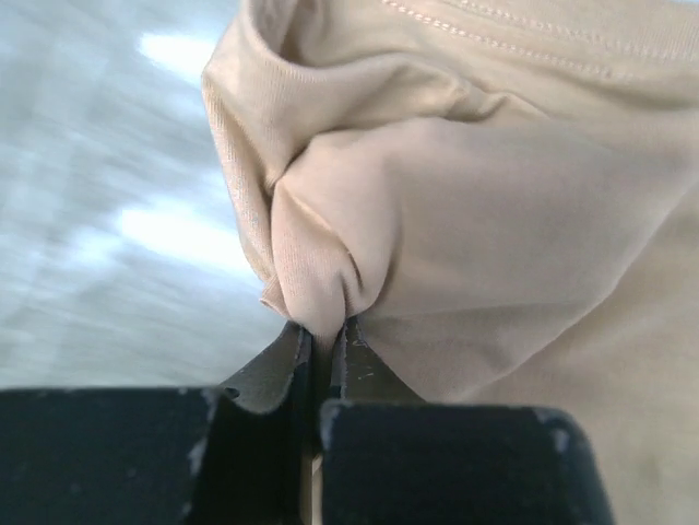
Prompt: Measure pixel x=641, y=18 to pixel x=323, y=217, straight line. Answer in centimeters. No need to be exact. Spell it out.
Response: eleven centimetres

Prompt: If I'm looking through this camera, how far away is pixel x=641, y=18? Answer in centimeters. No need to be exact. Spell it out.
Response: thirteen centimetres

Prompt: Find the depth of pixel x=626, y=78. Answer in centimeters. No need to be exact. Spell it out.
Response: thirteen centimetres

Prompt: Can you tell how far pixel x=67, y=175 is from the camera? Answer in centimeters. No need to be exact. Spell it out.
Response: fifteen centimetres

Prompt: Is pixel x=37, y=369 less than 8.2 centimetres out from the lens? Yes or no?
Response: no

